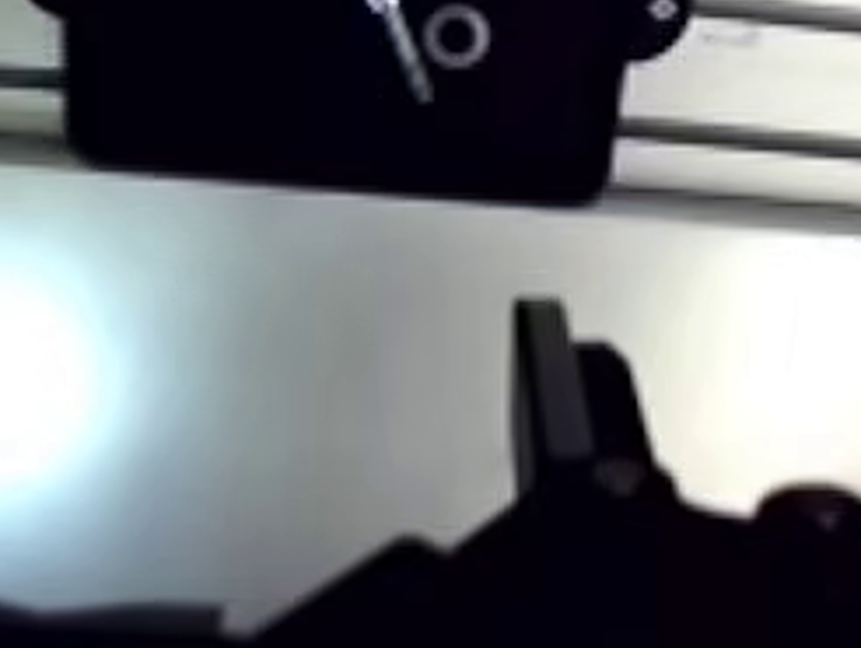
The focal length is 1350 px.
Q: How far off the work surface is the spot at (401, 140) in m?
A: 0.000 metres
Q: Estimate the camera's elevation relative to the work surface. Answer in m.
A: 0.463 metres
